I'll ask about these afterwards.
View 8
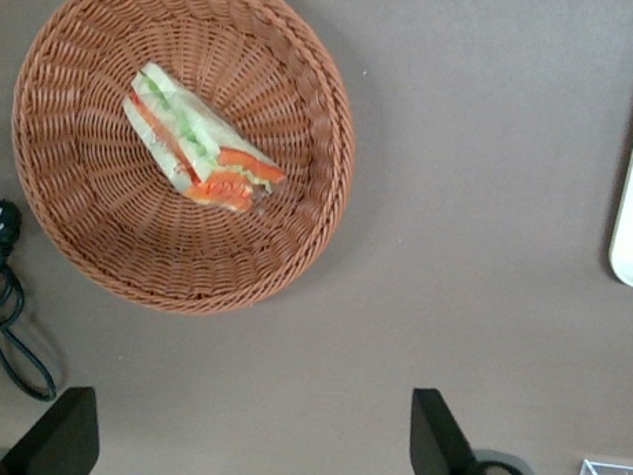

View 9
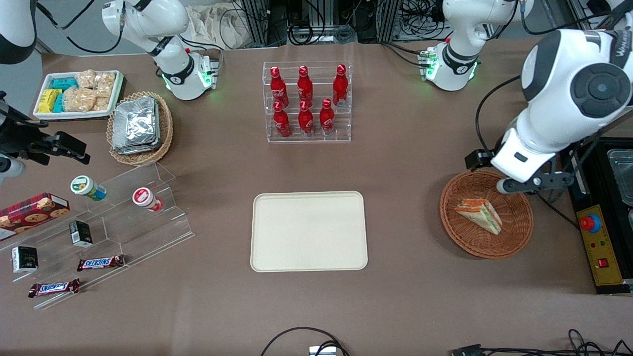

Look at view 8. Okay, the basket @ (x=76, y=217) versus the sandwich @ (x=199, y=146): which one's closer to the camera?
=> the sandwich
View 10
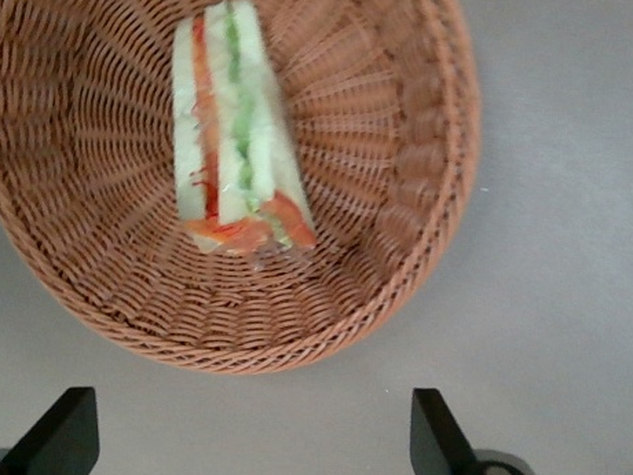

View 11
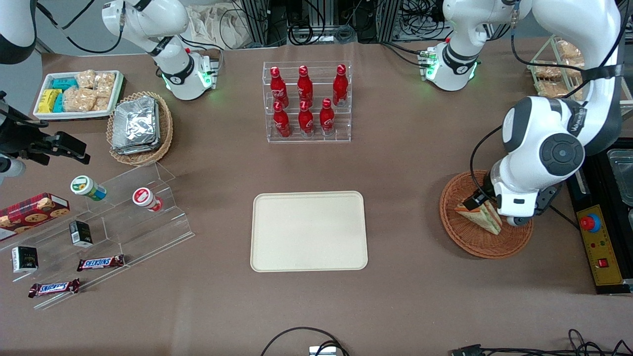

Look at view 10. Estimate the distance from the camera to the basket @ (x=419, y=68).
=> approximately 0.294 meters
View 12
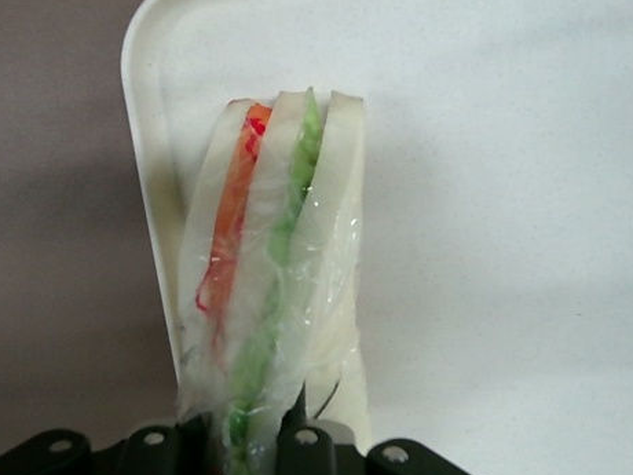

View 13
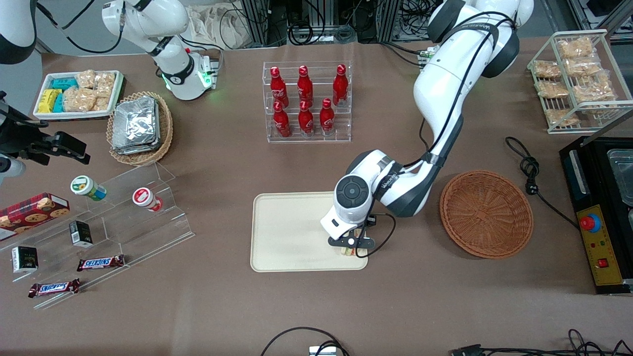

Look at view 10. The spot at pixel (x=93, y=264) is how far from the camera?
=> approximately 0.347 meters
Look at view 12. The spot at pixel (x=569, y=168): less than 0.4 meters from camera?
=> yes
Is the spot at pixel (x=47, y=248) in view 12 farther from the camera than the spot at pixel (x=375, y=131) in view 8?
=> no
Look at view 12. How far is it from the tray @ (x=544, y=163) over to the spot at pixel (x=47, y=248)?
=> approximately 0.201 meters
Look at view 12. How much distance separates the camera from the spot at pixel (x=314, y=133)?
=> approximately 0.176 meters
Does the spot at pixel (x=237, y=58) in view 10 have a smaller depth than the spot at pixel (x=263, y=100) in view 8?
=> yes
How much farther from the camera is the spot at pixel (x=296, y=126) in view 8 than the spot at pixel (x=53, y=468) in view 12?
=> 0.364 meters
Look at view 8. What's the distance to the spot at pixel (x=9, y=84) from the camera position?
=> approximately 0.486 meters
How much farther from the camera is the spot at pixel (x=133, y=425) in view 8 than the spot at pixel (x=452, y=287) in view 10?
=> 0.234 meters
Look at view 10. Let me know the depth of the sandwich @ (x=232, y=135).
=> approximately 0.245 meters
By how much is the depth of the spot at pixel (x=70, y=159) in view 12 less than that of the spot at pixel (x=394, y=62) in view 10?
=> 0.102 meters
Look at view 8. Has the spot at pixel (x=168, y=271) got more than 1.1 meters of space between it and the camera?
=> no
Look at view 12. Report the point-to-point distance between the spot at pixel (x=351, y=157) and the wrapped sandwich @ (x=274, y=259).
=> approximately 0.046 meters
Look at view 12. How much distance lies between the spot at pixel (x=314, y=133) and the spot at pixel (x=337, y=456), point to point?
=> approximately 0.101 meters
